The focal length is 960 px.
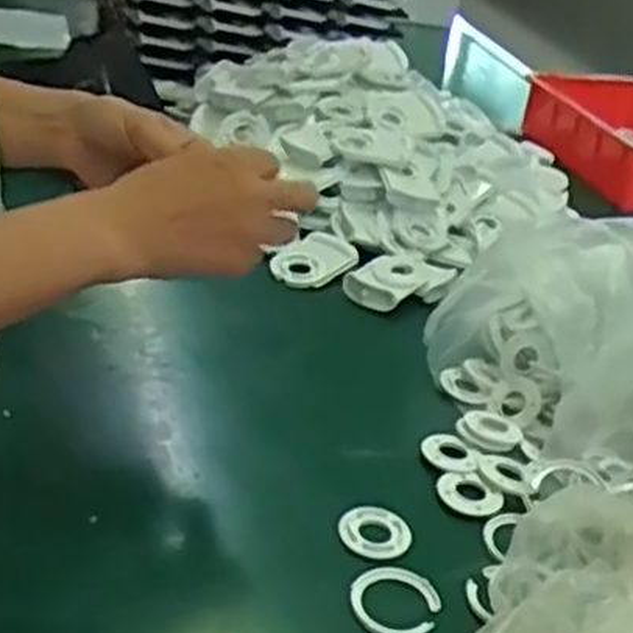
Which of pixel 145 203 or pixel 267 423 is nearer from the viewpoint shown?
pixel 145 203

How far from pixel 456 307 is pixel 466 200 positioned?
29.7 centimetres

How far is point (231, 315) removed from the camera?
84.7 cm

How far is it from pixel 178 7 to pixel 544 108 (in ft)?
1.769

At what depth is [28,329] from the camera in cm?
70.1

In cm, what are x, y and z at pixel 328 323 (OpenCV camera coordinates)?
(1.1, 0.6, 86.7)

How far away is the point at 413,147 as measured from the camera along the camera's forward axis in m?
1.028

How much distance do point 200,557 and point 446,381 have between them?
285 mm

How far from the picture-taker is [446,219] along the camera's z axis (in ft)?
3.367

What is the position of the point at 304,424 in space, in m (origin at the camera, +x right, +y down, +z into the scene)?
(-0.009, 0.081, 0.720)

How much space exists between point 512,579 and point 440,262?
1.531 ft

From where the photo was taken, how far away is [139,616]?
20.51 inches

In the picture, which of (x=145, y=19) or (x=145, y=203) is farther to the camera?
(x=145, y=19)

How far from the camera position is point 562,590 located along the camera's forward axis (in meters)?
0.495

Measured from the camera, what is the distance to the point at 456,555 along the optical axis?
594mm

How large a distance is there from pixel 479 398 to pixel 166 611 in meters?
0.324

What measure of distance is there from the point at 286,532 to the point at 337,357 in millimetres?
253

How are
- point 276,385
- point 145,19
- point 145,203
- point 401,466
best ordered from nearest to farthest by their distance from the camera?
point 145,203 < point 401,466 < point 276,385 < point 145,19

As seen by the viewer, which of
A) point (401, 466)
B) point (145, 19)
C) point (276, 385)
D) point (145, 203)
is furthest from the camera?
point (145, 19)

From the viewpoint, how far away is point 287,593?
541 mm

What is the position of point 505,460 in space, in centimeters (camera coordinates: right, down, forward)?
(13.5, 10.3, 67.6)

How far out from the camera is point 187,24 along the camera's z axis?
126.9 centimetres

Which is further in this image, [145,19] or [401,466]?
[145,19]
